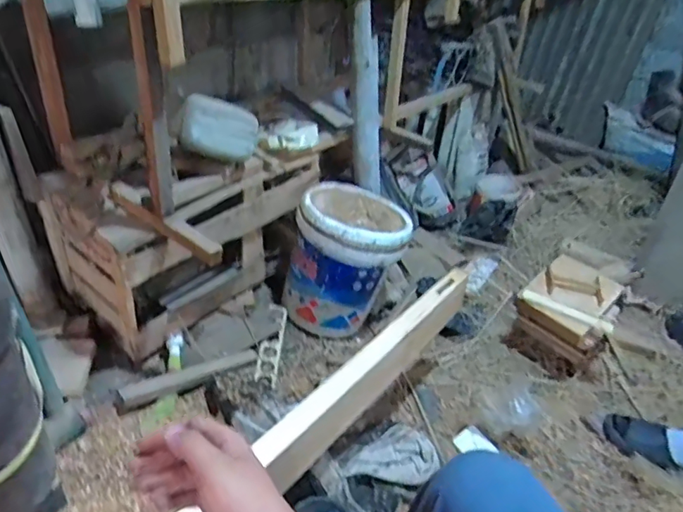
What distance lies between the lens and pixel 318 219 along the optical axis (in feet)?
4.04

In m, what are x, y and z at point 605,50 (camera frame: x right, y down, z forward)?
(1.119, -0.874, 2.127)

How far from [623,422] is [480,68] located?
1374 mm

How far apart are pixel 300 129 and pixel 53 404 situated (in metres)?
0.96

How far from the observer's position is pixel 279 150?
1.25 meters

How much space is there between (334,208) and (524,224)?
94.4 centimetres

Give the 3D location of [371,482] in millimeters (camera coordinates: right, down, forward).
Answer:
(58, 440, 971)

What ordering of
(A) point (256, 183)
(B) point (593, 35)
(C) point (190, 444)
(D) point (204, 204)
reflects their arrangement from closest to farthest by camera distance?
(C) point (190, 444)
(D) point (204, 204)
(A) point (256, 183)
(B) point (593, 35)

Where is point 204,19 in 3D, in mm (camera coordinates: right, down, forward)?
(-430, -744, 1573)

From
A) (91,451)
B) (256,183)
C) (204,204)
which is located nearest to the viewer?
(91,451)

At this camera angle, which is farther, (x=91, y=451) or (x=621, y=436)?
(x=621, y=436)

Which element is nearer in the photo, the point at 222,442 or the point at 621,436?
the point at 222,442

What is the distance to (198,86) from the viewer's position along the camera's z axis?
1730mm

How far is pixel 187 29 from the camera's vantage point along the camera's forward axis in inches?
62.11

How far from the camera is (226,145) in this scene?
111.5 cm

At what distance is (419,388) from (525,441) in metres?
0.28

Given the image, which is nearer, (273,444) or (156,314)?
(273,444)

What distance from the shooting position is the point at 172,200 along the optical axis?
1.02m

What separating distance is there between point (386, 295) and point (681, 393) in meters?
0.86

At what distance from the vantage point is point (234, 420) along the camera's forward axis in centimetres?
100.5

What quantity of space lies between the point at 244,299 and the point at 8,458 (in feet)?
3.52

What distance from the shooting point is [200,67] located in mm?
1691

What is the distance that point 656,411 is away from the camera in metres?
1.30
